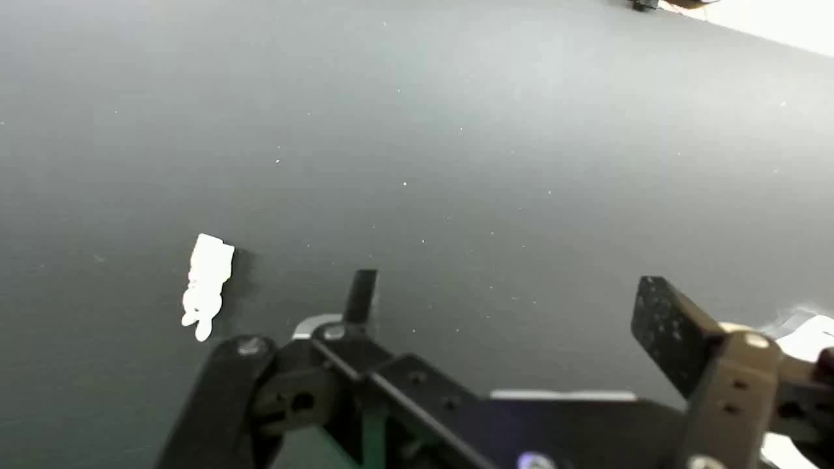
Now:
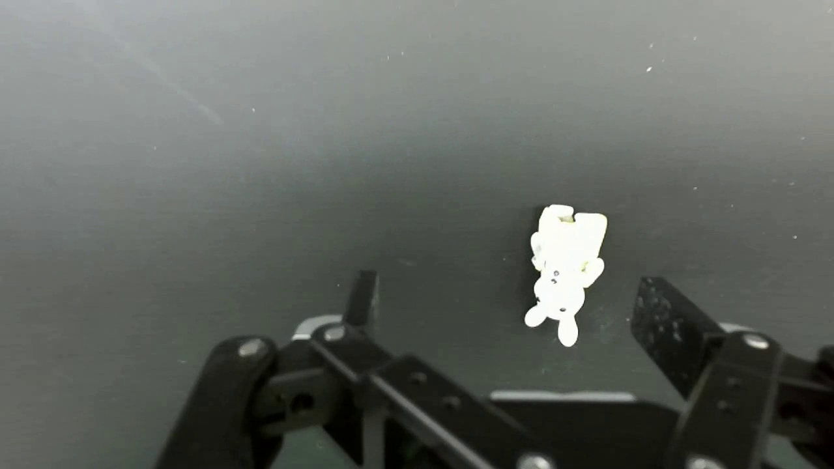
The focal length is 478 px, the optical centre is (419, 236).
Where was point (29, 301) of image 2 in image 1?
out of view
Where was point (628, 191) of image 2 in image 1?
[261, 237]
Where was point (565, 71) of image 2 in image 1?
[221, 149]
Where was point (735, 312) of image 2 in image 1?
hidden
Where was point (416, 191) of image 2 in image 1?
[109, 207]
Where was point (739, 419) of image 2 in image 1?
on the gripper
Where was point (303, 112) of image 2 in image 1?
[33, 133]
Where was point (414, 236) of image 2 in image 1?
[103, 240]
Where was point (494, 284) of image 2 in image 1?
[161, 289]
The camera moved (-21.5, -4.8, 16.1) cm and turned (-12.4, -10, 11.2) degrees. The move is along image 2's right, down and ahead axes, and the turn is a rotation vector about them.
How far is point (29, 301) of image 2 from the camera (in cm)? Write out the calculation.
Same point in image 1: out of view, so can't triangulate
Depth: about 35.1 cm
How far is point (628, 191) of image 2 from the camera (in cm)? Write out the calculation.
Same point in image 1: (261, 237)
Lens distortion: small
Without the rotation = (261, 237) rotated by (12.4, 10, -11.2) degrees = (340, 157)
Shift in x = 340 - 628 = -288 px
Pixels from centre = 340 - 419 = -79 px
Depth = (focal length * move right - pixels from centre * move ahead) / shift = (478 * (-21.5) - (-79) * 16.1) / (-288) = (-10277 - (-1271.9)) / (-288) = -9005.1 / (-288) = 31.3 cm
